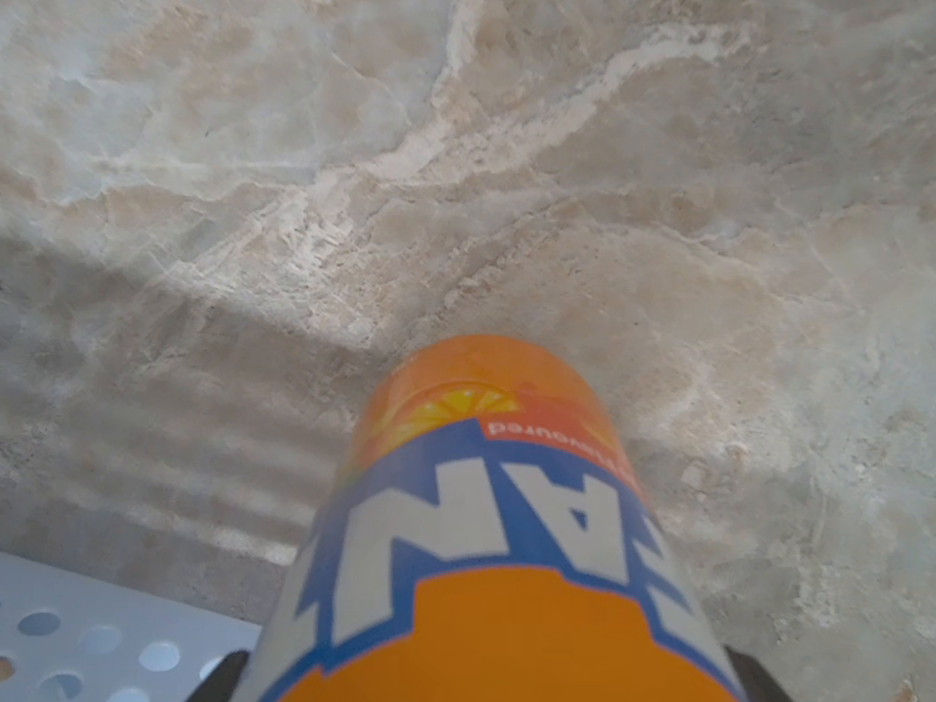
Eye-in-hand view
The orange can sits 1.7 inches from the gripper's fingertips.
